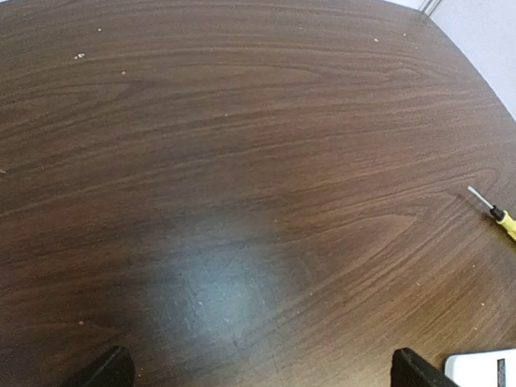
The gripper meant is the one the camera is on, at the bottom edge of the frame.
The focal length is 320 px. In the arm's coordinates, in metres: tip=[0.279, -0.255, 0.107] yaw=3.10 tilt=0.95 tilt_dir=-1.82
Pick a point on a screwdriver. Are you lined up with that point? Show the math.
Screwdriver: at (503, 217)
Going straight down, the gripper lands at: (217, 365)
Offset right in the image ~ 0.336 m
Offset up in the image ~ 0.139 m
Image right, in the arm's axes = (cos(yaw), sin(yaw)) = (cos(3.10), sin(3.10)) = (-0.999, 0.042)
Image up, in the arm's axes = (-sin(yaw), cos(yaw)) = (-0.042, -0.999)
Move = offset right * image right + offset up * image up = 0.336 * (-0.999, 0.042) + 0.139 * (-0.042, -0.999) = (-0.342, -0.125) m
New position = tip + move = (0.279, -0.255) + (-0.342, -0.125) = (-0.063, -0.380) m
Distance to move = sqrt((-0.342)**2 + (-0.125)**2) = 0.364 m
Lined up (within 0.02 m)? 0.364 >= 0.02, so no
